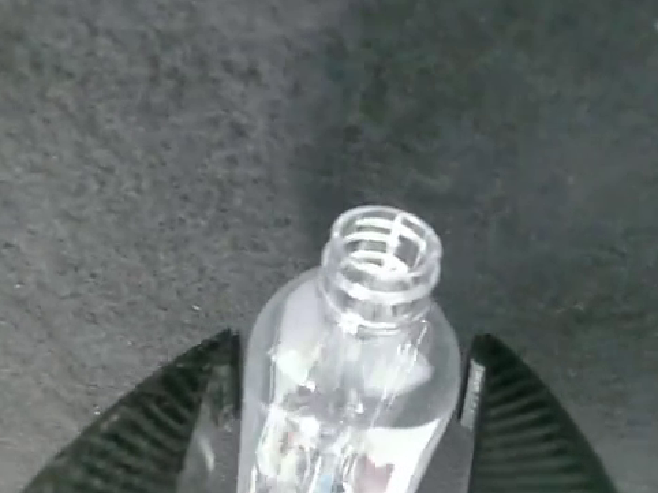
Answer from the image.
Prompt: How big is the depth gap between the surface at [92, 238] and the bottle near [348, 403]? In centimetres, please. Leave out the unit.
Response: 2.1

Prompt: distance from camera to the bare black tabletop near [67, 114]? In centimetres, please. Leave out the unit.
Response: 11.5

Prompt: Which is closer to the camera if you compare the surface at [3, 392] and the surface at [399, 246]?
Response: surface at [399, 246]

Prompt: Which has the larger depth value, the surface at [356, 223] or the surface at [29, 419]?
Response: surface at [29, 419]

Prompt: How far into the scene is the surface at [165, 137], counting from the camera? In centimetres, please. Leave out the unit.
Response: 11.6

